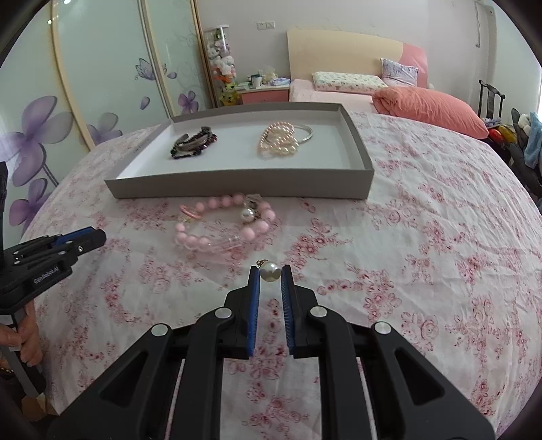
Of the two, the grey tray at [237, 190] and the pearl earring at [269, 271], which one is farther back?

grey tray

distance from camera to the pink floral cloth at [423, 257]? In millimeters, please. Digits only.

139

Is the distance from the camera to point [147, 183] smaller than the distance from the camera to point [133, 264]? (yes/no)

no

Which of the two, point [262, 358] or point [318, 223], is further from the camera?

point [318, 223]

